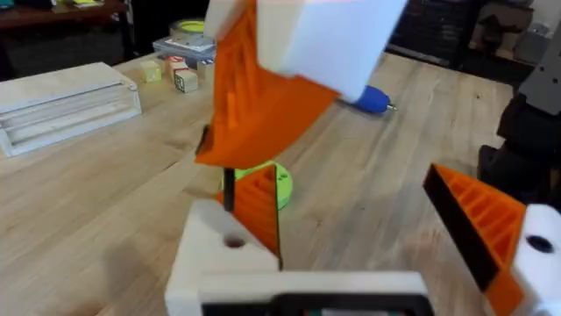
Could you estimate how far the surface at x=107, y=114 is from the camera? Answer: around 49.2 centimeters
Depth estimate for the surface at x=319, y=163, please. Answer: around 46.8 centimeters
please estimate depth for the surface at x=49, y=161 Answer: around 41.2 centimeters
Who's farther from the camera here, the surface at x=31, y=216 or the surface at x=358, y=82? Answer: the surface at x=31, y=216
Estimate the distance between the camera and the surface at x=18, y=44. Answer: around 272.3 centimeters
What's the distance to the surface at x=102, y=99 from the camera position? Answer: around 48.7 centimeters
